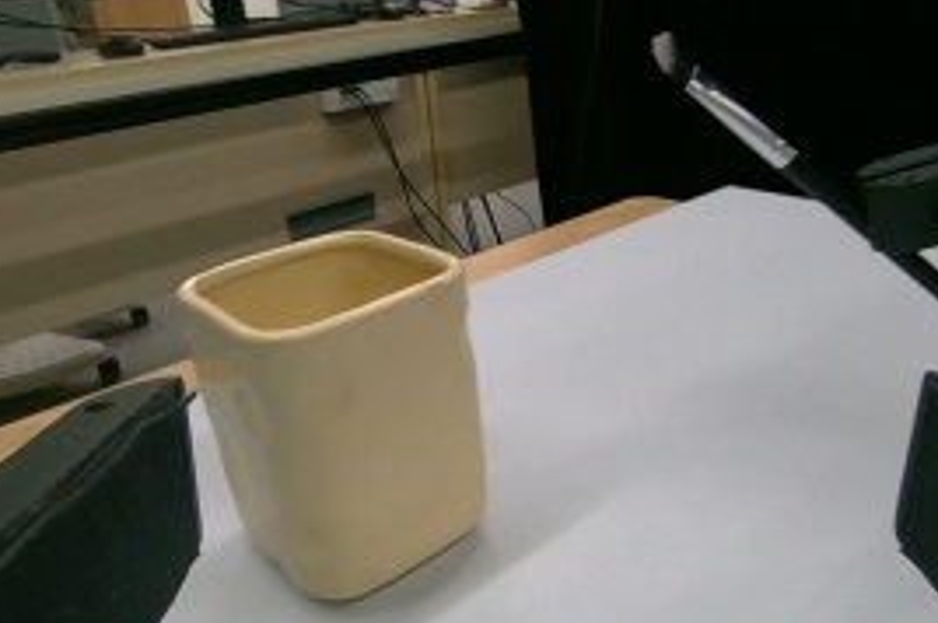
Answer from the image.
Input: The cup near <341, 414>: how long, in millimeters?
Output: 133 millimeters
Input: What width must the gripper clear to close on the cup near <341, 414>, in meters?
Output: 0.093 meters
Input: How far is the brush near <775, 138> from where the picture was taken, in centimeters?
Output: 22.4 centimeters
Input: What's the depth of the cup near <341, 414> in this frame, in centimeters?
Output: 23.6 centimeters
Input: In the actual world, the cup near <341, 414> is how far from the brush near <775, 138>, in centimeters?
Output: 15.5 centimeters
